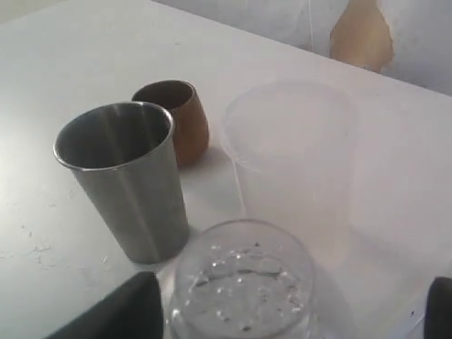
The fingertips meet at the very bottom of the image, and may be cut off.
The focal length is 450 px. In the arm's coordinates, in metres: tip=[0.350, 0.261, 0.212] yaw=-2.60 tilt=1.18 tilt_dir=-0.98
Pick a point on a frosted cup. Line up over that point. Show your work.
Frosted cup: pixel (279, 173)
Going straight down, the gripper lands: below the picture
Error right in the picture ~ -0.016 m
Error up in the picture ~ 0.168 m
Picture right, in the arm's axes = (cos(yaw), sin(yaw)) = (cos(-2.60), sin(-2.60)) = (-0.857, -0.516)
Picture up, in the arm's axes = (-sin(yaw), cos(yaw)) = (0.516, -0.857)
Move = error right * picture right + error up * picture up = -0.016 * (-0.857, -0.516) + 0.168 * (0.516, -0.857) = (0.100, -0.136) m
Target = tip + move = (0.350, 0.261) + (0.100, -0.136) = (0.450, 0.125) m
Length of the move = sqrt(0.100**2 + (-0.136)**2) = 0.169 m
Lined up to begin with (within 0.02 m)? 0.169 >= 0.02, so no
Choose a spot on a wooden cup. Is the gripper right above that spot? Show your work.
Wooden cup: pixel (175, 95)
Going straight down, the gripper lands: below the picture
Error right in the picture ~ -0.136 m
Error up in the picture ~ 0.369 m
Picture right, in the arm's axes = (cos(yaw), sin(yaw)) = (cos(-2.60), sin(-2.60)) = (-0.857, -0.516)
Picture up, in the arm's axes = (-sin(yaw), cos(yaw)) = (0.516, -0.857)
Move = error right * picture right + error up * picture up = -0.136 * (-0.857, -0.516) + 0.369 * (0.516, -0.857) = (0.307, -0.246) m
Target = tip + move = (0.350, 0.261) + (0.307, -0.246) = (0.657, 0.015) m
Length of the move = sqrt(0.307**2 + (-0.246)**2) = 0.393 m
Lined up (within 0.02 m)? 0.393 >= 0.02, so no
